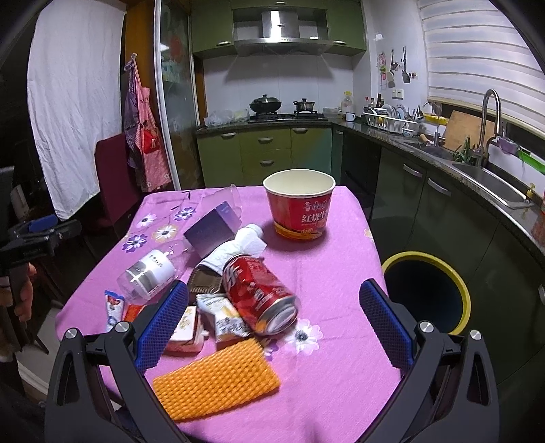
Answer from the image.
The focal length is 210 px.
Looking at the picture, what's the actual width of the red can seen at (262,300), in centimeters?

6.6 centimeters

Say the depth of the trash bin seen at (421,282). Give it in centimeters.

39.0 centimeters

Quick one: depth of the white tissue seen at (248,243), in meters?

0.343 meters

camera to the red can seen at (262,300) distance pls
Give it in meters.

0.223 meters

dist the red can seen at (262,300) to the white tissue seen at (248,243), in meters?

0.134 meters

